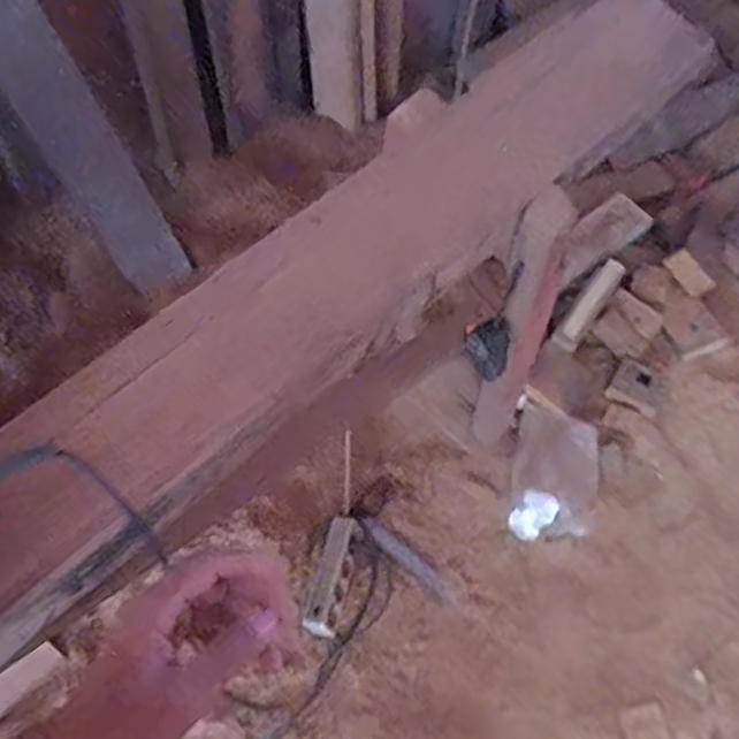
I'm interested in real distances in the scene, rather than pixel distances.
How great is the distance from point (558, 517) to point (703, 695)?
14.85 inches

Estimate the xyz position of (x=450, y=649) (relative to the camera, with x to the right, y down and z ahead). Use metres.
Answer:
(0.140, 0.485, 1.322)

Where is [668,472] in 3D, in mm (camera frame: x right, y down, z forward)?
(581, 200, 1488)

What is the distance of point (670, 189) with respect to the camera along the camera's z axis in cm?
172.6

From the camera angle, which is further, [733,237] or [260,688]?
[733,237]

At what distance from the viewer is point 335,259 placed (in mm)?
753

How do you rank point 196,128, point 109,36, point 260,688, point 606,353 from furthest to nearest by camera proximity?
point 606,353 → point 196,128 → point 260,688 → point 109,36

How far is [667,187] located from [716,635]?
3.143ft

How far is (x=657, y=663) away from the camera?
1.332 m

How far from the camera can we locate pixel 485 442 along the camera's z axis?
1.424 meters

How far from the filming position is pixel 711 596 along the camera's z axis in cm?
139.4

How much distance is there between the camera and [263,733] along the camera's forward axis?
121.3 cm

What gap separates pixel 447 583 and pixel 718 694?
494mm

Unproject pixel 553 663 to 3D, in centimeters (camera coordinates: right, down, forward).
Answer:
(32.0, 51.3, 133.3)

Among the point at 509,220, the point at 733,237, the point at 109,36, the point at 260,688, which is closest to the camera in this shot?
the point at 509,220

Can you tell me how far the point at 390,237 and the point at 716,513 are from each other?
1037 mm

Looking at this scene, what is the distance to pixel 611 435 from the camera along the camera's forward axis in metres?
1.511

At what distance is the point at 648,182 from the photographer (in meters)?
1.711

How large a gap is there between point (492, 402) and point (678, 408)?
40.3 centimetres

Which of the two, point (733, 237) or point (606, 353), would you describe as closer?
point (606, 353)

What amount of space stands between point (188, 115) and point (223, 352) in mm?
743

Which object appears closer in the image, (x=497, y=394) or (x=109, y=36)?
(x=109, y=36)

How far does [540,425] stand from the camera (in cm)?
144.8
